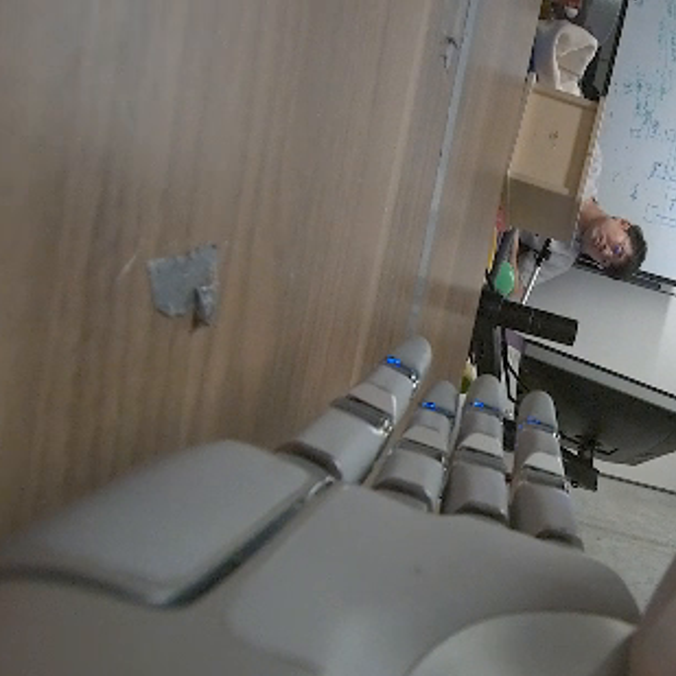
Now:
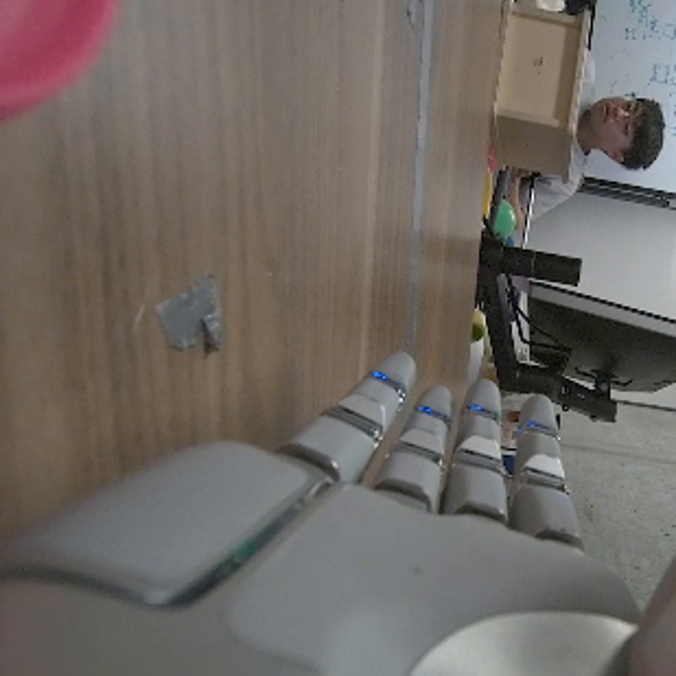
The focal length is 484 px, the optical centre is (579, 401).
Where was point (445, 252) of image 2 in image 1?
[445, 299]
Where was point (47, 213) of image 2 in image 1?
[47, 124]
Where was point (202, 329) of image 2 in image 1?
[194, 300]
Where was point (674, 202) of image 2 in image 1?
[666, 286]
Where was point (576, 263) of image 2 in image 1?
[572, 324]
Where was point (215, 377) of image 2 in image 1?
[198, 356]
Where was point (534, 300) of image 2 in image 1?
[527, 358]
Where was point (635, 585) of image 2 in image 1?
hidden
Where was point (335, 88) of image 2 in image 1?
[368, 102]
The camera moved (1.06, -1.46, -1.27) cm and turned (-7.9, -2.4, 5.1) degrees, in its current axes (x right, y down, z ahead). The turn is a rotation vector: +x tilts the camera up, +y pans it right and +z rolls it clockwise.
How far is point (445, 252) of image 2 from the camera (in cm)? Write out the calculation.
Match in image 1: (445, 299)
Lens distortion: small, but non-square pixels can throw off triangulation
Depth ≈ 42.5 cm
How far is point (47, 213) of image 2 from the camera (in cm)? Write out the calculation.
Match in image 1: (47, 124)
Lens distortion: small, but non-square pixels can throw off triangulation
Depth ≈ 9.9 cm
